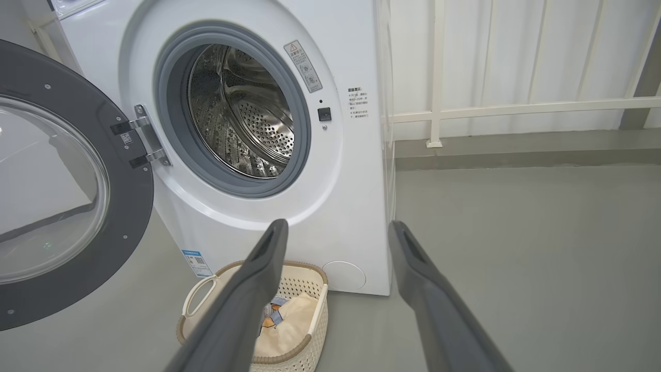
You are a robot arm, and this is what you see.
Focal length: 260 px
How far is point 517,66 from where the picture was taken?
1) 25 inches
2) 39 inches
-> 2
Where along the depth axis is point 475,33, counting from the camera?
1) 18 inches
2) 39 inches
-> 2
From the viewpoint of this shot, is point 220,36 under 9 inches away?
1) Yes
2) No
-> 2
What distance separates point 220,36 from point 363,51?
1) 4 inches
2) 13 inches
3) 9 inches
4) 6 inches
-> 3
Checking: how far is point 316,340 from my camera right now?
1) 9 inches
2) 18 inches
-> 2
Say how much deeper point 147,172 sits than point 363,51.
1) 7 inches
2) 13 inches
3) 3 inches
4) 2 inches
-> 1
